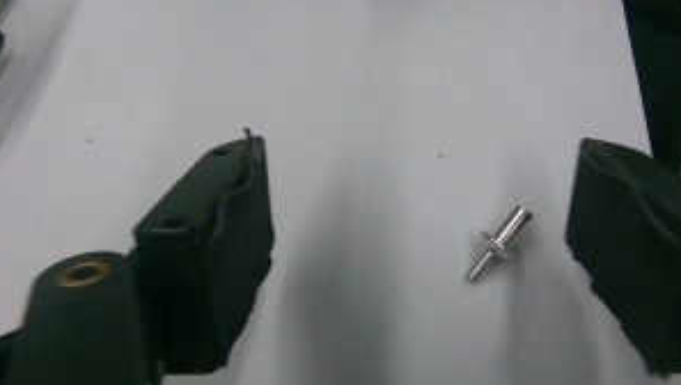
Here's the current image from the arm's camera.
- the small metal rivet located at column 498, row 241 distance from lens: 11.0 cm.
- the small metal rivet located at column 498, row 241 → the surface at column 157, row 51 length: 11.3 cm.
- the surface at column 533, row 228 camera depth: 11.3 cm.
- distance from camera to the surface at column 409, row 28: 14.7 cm.
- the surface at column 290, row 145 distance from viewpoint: 13.2 cm.
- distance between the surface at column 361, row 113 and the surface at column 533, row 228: 5.4 cm.
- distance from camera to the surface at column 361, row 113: 13.4 cm.
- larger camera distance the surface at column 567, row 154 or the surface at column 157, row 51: The surface at column 157, row 51.
